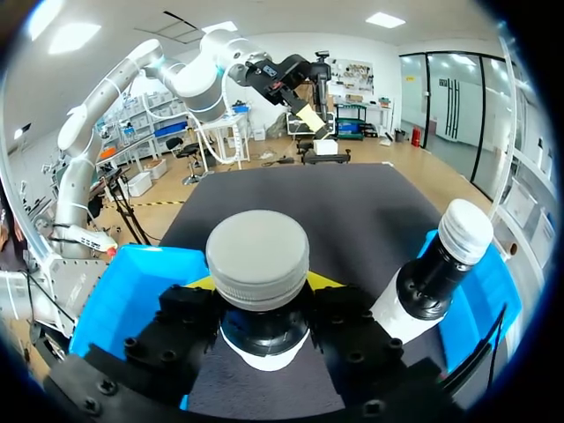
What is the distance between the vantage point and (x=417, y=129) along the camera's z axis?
285.4 cm

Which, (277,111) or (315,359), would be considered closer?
(315,359)

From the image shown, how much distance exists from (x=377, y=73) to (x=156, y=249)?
4963 mm

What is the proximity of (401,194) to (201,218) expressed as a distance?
52.3 cm

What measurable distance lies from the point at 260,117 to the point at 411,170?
3159 millimetres

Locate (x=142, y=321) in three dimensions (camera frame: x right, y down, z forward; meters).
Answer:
(-0.197, 0.176, 0.192)

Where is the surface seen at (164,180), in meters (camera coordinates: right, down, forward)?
(-1.679, -0.408, 2.559)

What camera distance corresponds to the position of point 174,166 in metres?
3.01

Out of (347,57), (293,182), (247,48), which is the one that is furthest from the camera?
(347,57)

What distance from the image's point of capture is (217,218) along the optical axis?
0.40 m

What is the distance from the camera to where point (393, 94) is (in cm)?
322.0

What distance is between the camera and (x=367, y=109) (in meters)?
3.52

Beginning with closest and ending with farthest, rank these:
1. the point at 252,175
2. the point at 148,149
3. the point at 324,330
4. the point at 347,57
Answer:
the point at 324,330 < the point at 252,175 < the point at 347,57 < the point at 148,149

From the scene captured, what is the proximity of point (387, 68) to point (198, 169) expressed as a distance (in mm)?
4721

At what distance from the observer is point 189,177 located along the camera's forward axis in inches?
98.00

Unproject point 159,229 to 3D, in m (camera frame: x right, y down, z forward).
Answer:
(-1.107, 0.230, 1.588)

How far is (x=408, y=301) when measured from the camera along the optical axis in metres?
0.09

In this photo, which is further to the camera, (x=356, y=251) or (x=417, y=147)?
(x=417, y=147)

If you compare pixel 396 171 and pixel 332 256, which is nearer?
pixel 332 256

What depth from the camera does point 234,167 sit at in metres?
2.63

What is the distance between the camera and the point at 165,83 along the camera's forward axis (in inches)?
16.01

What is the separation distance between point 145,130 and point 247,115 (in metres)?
2.64

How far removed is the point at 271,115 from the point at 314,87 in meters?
1.86
